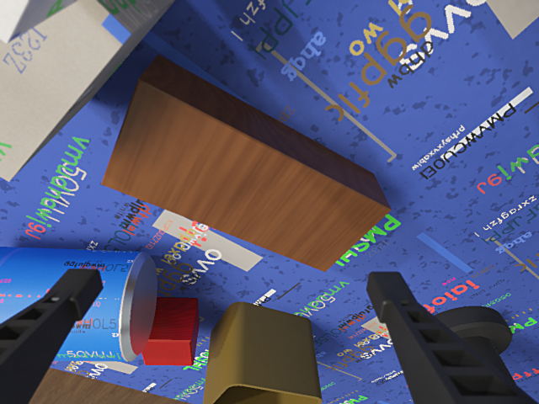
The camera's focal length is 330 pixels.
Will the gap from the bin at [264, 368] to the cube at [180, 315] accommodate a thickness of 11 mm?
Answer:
yes
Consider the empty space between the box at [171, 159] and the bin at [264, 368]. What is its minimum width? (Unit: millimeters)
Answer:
102 mm
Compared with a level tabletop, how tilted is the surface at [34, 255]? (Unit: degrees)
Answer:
70°
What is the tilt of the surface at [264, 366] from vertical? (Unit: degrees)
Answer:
0°
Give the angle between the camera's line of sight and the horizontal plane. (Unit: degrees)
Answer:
51°
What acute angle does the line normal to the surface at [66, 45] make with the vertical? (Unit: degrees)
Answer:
0°
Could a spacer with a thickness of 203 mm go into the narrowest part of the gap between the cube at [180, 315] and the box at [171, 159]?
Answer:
no
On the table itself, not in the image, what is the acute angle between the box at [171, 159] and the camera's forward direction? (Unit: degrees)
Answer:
57°
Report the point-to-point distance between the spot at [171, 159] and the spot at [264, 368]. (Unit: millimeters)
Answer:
188 mm
